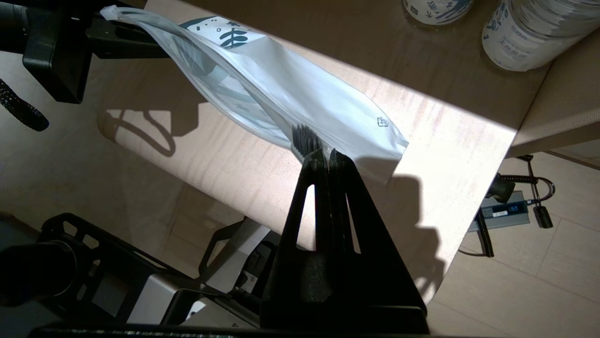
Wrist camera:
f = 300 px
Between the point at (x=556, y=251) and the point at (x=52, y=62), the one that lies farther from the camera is the point at (x=556, y=251).
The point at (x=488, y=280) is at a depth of 102.7 centimeters.
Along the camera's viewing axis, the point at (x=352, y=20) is 34.2 centimeters out.
